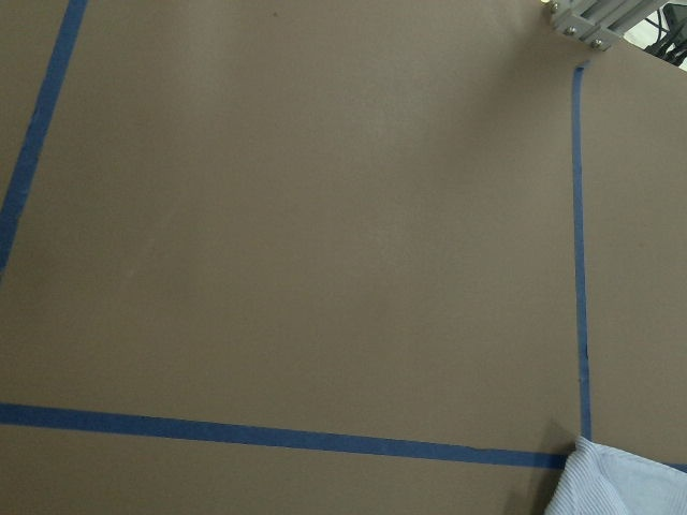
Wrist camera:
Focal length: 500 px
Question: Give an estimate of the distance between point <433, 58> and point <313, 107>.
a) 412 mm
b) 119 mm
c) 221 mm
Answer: b

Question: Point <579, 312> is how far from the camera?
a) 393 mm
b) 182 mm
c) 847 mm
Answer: a

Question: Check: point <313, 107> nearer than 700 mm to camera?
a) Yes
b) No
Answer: a

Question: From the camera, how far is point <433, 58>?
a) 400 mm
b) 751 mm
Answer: a

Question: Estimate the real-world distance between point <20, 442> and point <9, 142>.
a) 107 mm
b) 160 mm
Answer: b

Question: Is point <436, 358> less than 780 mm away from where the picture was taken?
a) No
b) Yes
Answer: b

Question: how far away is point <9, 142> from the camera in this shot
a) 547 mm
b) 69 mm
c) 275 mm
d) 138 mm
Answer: c

